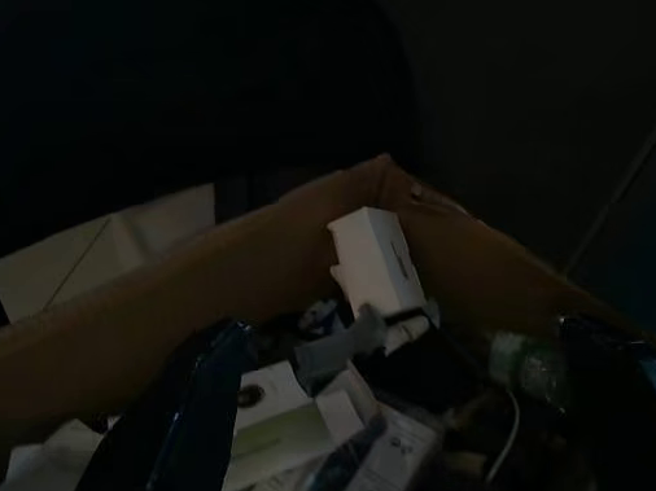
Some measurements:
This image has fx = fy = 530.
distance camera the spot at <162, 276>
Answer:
38.2 cm.
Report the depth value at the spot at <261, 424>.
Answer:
37.5 cm.
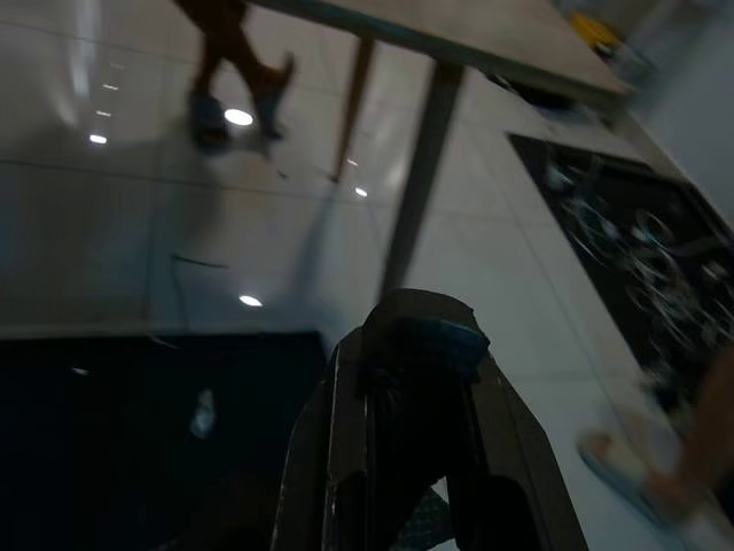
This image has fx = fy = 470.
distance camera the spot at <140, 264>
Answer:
96.5 cm.
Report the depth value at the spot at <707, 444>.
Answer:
91.1 cm.
